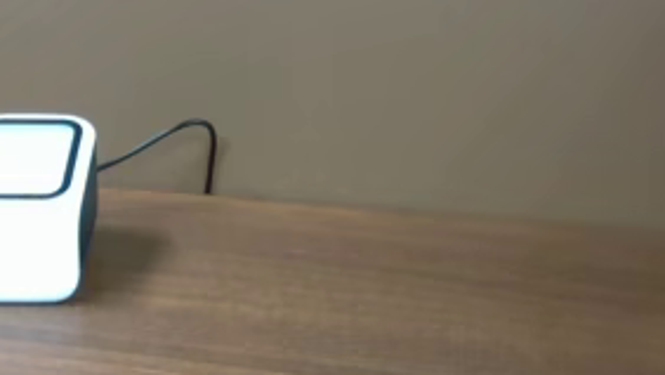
1. The spot at 352,265 to the spot at 291,189, how far?
A. 119 mm
B. 74 mm
A. 119 mm
2. The spot at 621,95 to the spot at 241,371, how far?
A. 358 mm
B. 158 mm
C. 237 mm
A. 358 mm
3. The spot at 74,41 to the spot at 90,93, how far?
A. 29 mm
B. 43 mm
C. 65 mm
D. 20 mm
B. 43 mm
